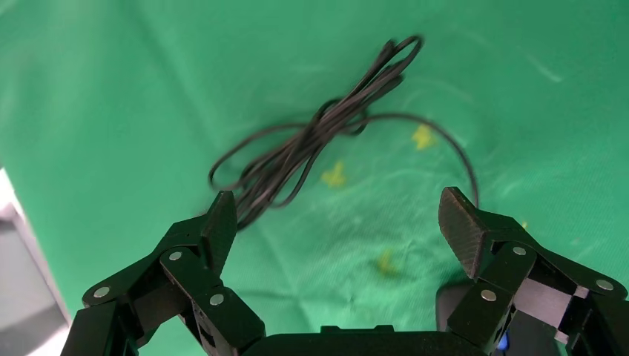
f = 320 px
The camera sees pixel [360, 82] at a depth of 17.6 cm.
In the real scene, pixel [472, 153] and pixel [339, 101] are separated by 7.7 cm, point to point.
The distance from the camera to pixel [339, 101] is 17.6 cm.
The segment joining pixel [368, 169] and pixel [267, 113] has a length of 6.6 cm.
Measured point to point, pixel [231, 147] and pixel [243, 176] are 1.9 cm apart.
